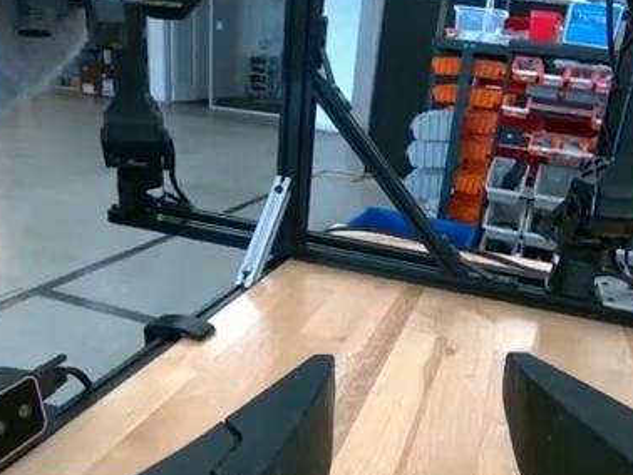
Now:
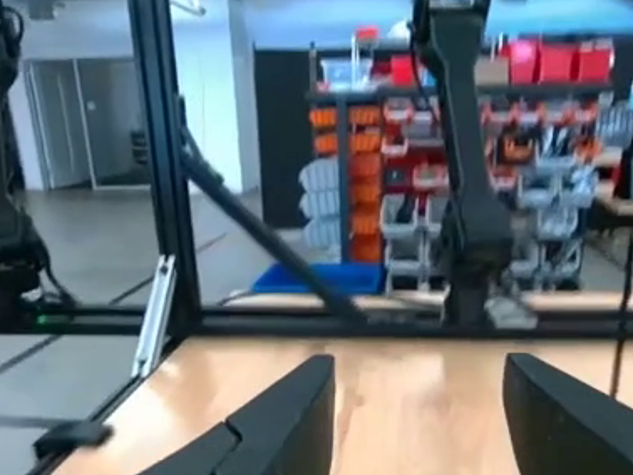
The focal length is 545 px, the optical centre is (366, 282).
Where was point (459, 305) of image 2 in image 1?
[566, 277]
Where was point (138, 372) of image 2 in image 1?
[241, 281]
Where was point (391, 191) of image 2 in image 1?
[502, 153]
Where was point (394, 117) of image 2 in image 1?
[521, 76]
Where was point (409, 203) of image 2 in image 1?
[519, 167]
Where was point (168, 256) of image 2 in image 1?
[284, 177]
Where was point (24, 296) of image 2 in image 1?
[148, 193]
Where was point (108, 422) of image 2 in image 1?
[210, 321]
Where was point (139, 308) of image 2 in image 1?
[250, 222]
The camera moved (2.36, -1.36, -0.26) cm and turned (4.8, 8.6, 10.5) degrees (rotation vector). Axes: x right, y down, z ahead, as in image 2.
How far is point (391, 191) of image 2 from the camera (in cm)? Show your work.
Match in image 1: (502, 153)
Lens distortion: small
Corrected for the turn = (502, 153) rotated by (-4.8, -8.6, -10.5) degrees = (396, 188)
Parallax in x = 396 - 391 = 5 px, too small to triangulate
Depth ≈ 244.1 cm
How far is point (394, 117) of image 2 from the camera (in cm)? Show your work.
Match in image 1: (521, 76)
Lens distortion: small
Corrected for the turn = (521, 76) rotated by (-4.8, -8.6, -10.5) degrees = (399, 115)
Parallax in x = 399 - 394 = 5 px, too small to triangulate
Depth ≈ 235.6 cm
